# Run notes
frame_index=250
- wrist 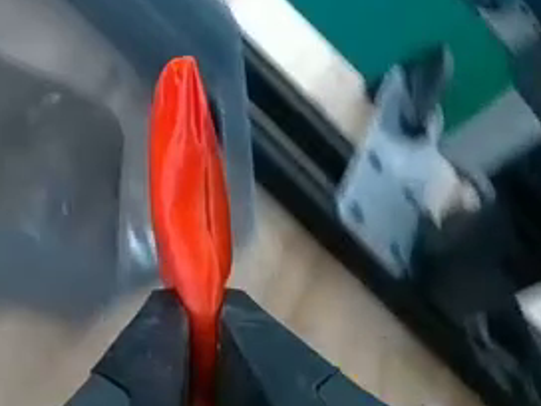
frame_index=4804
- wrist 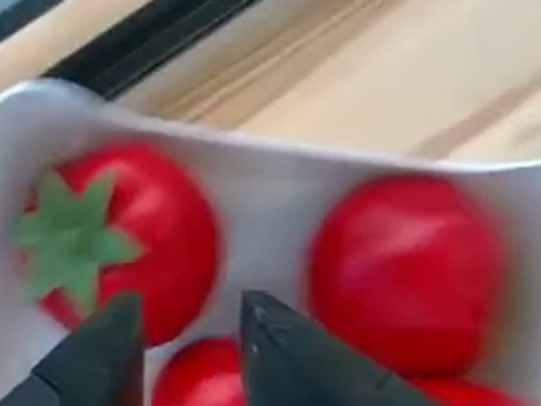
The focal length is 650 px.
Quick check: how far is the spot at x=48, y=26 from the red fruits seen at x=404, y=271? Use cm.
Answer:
15.5 cm
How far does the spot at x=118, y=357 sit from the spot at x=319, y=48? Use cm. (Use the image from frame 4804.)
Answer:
20.4 cm
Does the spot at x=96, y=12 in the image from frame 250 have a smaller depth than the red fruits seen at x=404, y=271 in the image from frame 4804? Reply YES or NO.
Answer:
NO
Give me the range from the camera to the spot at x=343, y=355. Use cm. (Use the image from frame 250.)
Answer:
34.1 cm
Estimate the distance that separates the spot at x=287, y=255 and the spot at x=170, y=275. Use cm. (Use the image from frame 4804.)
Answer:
5.7 cm
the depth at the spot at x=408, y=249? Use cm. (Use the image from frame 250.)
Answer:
38.5 cm
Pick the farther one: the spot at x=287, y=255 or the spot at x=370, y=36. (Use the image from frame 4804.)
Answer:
The spot at x=370, y=36
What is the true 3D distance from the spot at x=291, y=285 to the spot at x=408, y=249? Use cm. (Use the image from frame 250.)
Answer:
8.2 cm
